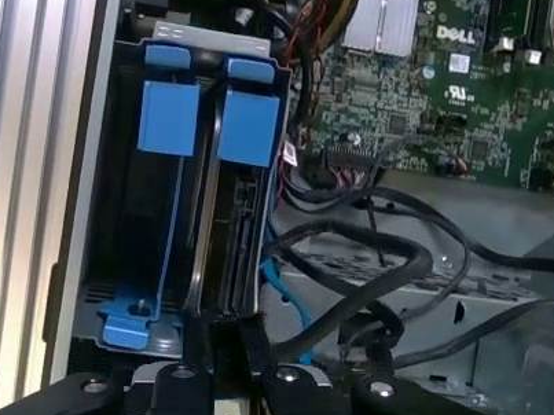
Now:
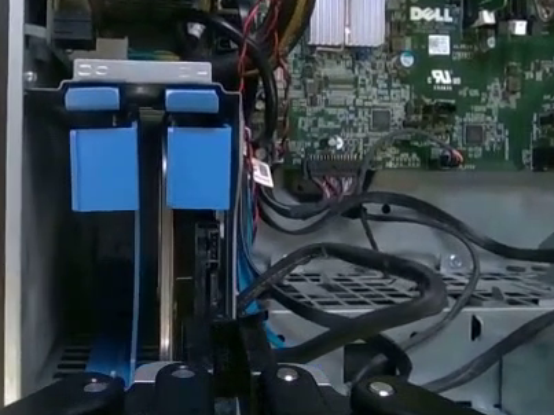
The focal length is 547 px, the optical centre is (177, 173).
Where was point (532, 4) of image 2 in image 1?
[549, 38]
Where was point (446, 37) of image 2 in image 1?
[466, 57]
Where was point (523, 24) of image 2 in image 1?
[537, 54]
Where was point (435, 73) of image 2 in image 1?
[452, 88]
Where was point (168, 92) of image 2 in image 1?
[231, 60]
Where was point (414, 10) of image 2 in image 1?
[441, 28]
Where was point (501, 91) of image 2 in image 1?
[509, 113]
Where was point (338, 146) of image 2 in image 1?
[356, 142]
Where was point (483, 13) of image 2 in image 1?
[503, 39]
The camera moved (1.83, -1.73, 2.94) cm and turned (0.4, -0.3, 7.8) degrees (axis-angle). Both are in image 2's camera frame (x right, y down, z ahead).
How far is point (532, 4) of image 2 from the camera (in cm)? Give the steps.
Same point in image 1: (549, 38)
Lens distortion: too large to triangulate
Depth by eye ≈ 32.7 cm
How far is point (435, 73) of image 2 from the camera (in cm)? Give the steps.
Same point in image 1: (452, 88)
Lens distortion: small
Corrected for the turn = (452, 88) rotated by (-0.4, 0.3, -7.8) degrees = (441, 55)
Parallax in y = 55 - 73 = -18 px
Pixels from centre = 55 - 173 = -118 px
Depth = (focal length × move down - pixels from centre × move ahead) / parallax = (547 × (-1.73) - (-118) × 2.94) / (-18) = (-946.31 - (-346.92)) / (-18) = -599.39 / (-18) = 33.3 cm
